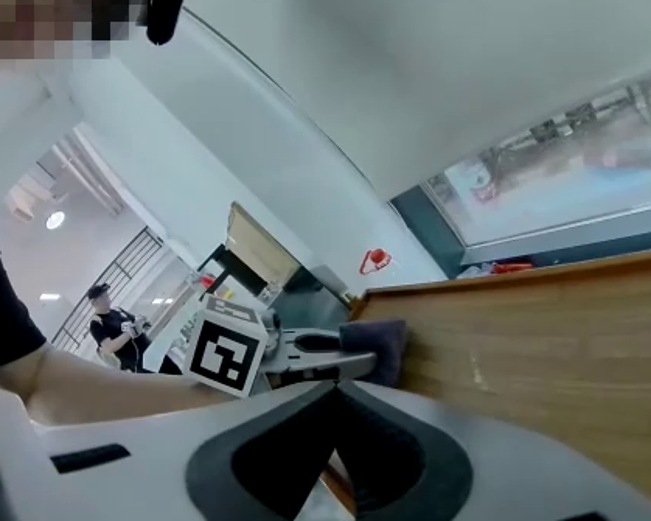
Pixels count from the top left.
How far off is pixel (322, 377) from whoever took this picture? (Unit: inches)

about 8.6 in

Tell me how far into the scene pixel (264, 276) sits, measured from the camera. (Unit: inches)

about 26.2 in

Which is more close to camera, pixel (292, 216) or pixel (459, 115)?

pixel (459, 115)

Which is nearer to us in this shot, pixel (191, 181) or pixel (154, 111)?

pixel (154, 111)

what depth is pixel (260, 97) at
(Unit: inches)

about 18.8 in

